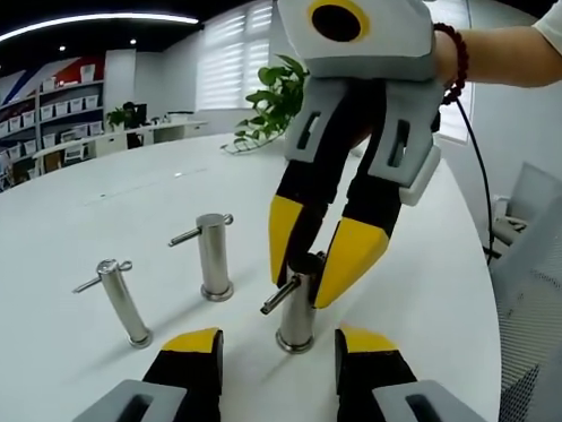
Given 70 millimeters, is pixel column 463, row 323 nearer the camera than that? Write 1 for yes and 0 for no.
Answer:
0
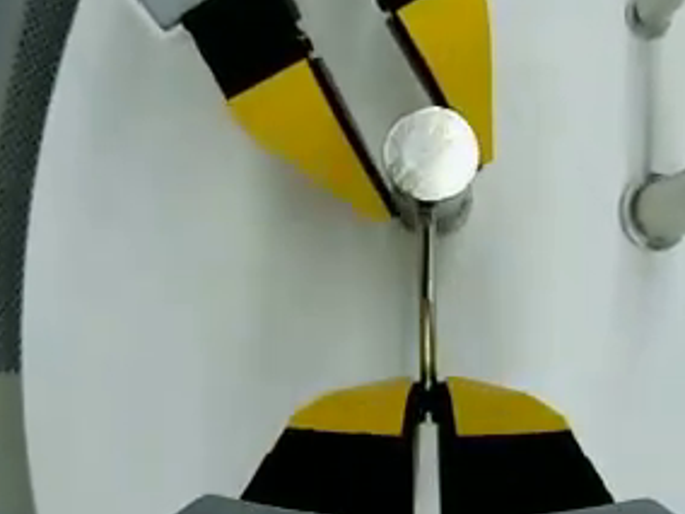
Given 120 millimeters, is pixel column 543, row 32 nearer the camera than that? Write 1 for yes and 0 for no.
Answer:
0
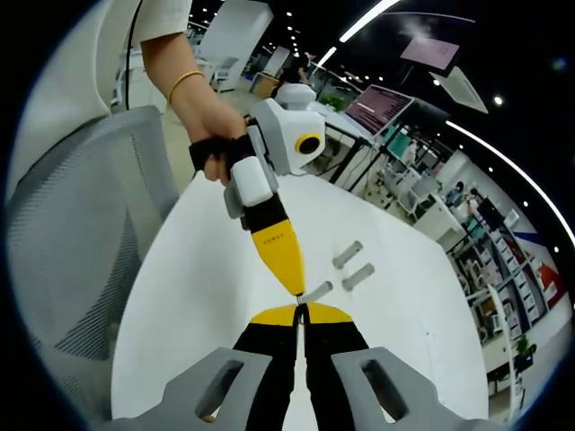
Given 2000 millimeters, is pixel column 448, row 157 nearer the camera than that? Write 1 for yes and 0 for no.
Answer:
0
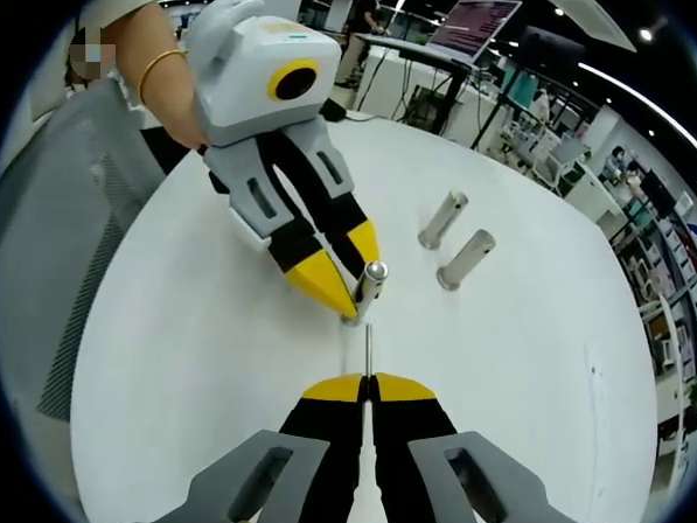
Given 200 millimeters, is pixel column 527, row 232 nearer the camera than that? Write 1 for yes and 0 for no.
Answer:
0
